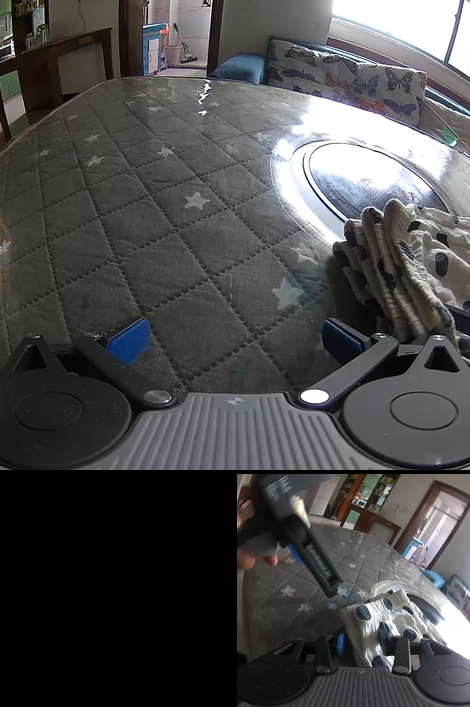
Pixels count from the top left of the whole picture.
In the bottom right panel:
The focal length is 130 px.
Input: What distance is point (408, 673) from the camera at in inches?
Output: 2.0 inches
Input: What distance is point (361, 624) from the camera at in inches?
Output: 5.2 inches
Input: What distance is point (465, 602) from the camera at in inches?
Output: 49.6 inches
Input: What distance is point (278, 608) from the camera at in inches?
Output: 6.9 inches
Input: What distance is point (404, 494) from the camera at in inches?
Output: 79.6 inches
Input: What distance is point (334, 548) from the camera at in inches?
Output: 16.6 inches
